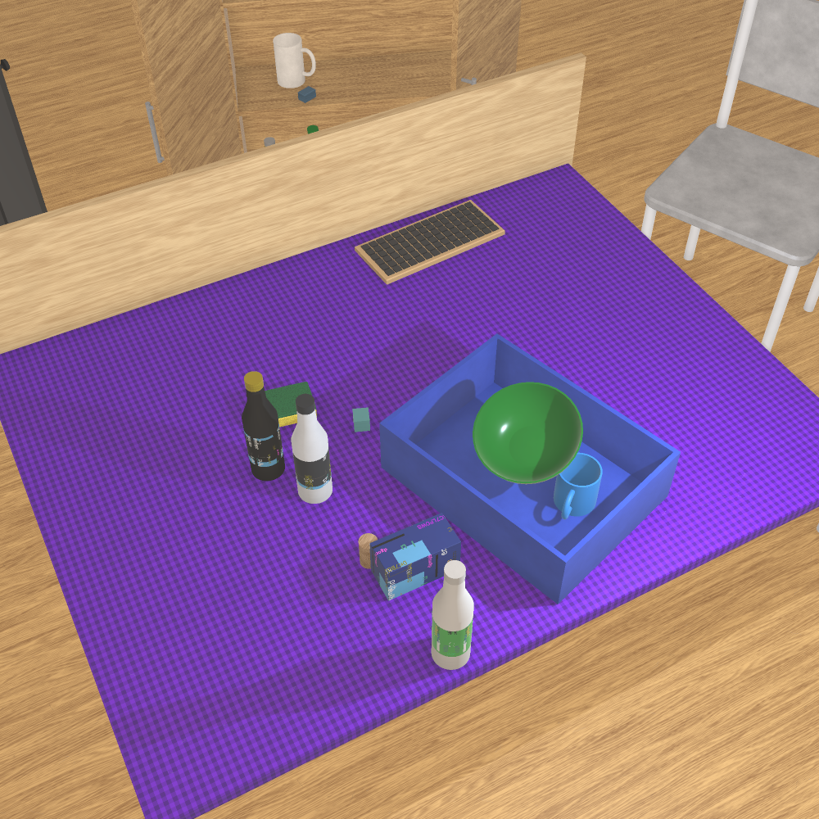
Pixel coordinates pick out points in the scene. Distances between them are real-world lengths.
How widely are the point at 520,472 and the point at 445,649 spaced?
1.156ft

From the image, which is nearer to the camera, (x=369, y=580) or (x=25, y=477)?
(x=369, y=580)

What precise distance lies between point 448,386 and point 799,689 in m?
1.061

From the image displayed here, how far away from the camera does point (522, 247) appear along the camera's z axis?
226.9cm

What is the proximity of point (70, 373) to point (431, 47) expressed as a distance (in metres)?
1.414

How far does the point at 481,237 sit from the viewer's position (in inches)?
89.42

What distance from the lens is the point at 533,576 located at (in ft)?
5.551

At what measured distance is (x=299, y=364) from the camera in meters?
2.040

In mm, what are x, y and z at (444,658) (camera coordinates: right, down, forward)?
(52, 373, 1587)

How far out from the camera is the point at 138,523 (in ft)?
5.881

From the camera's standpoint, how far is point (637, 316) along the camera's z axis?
212.5 centimetres

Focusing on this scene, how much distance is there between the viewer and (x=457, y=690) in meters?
2.254

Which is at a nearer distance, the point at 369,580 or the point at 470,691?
the point at 369,580

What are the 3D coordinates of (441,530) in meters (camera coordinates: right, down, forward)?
(0.051, 0.192, 1.684)

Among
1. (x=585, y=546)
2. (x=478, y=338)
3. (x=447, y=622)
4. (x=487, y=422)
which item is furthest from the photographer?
(x=478, y=338)

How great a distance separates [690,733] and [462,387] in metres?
0.899

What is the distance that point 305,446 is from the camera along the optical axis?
1.711 metres

